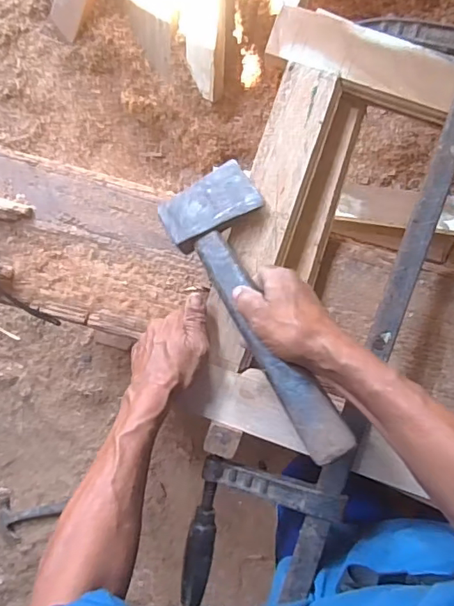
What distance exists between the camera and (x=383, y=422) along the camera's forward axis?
41.3 centimetres

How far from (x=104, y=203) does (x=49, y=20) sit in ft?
2.893

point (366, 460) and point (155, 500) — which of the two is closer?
point (366, 460)

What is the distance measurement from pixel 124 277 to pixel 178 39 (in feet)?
2.344

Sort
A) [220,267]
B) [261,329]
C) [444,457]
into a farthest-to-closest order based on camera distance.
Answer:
[220,267], [261,329], [444,457]

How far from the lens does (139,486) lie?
0.488 metres

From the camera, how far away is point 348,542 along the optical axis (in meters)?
0.591

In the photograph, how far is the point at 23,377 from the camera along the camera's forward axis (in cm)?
134.2

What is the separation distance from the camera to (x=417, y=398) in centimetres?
39.8

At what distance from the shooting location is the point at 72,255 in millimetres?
663

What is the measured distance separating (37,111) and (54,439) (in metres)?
0.855

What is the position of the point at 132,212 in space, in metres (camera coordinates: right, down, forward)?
(-0.121, -0.116, 0.649)

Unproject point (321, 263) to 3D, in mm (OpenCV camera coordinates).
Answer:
(118, -48, 609)

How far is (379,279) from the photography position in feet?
2.033

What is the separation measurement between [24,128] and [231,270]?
3.441ft

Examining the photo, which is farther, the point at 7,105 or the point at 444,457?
the point at 7,105

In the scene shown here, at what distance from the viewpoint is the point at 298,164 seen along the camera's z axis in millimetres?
563

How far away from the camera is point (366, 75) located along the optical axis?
1.821ft

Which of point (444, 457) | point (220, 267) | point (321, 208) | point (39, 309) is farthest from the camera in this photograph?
point (39, 309)

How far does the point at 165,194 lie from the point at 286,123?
189mm

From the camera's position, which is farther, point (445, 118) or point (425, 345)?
point (425, 345)

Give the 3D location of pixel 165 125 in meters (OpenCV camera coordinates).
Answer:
(-0.146, -0.430, 1.219)

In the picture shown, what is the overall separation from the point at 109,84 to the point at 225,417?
1007 millimetres
